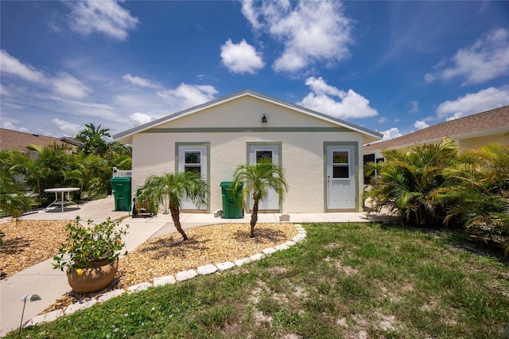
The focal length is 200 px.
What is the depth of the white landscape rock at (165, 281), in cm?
311.5
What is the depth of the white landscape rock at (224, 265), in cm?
359.0
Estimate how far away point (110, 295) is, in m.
2.802
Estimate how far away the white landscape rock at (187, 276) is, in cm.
327.1
